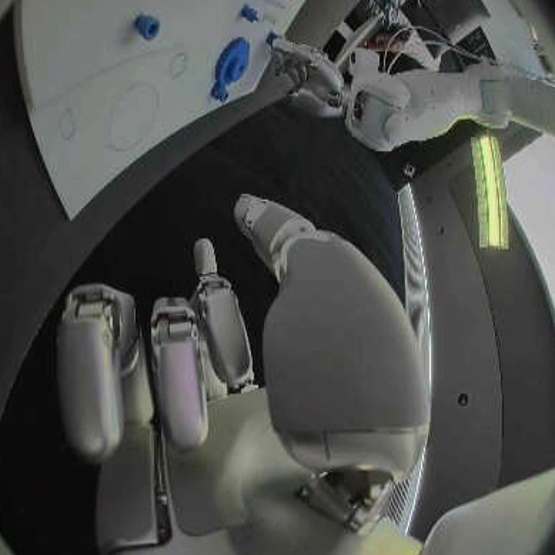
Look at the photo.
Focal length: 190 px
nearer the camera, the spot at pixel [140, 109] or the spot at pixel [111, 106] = the spot at pixel [111, 106]
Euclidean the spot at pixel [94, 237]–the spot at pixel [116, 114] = 14 centimeters
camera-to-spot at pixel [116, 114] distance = 10 centimeters
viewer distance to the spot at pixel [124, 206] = 21 centimeters
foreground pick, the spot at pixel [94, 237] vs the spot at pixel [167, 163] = the spot at pixel [94, 237]
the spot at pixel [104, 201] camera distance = 16 centimeters
